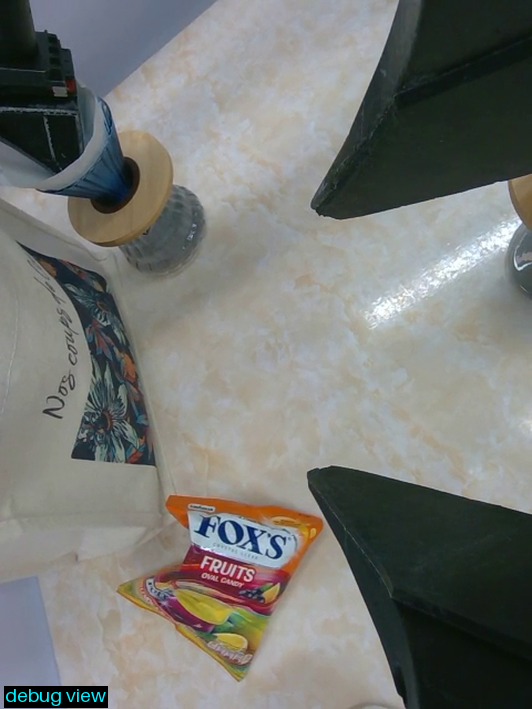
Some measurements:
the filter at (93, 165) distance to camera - 35 centimeters.
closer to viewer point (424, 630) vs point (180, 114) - Point (424, 630).
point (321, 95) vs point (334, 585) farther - Point (321, 95).
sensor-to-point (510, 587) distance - 8 centimeters.
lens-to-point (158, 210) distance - 40 centimeters.
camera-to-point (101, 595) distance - 45 centimeters.
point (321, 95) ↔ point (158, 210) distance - 24 centimeters.
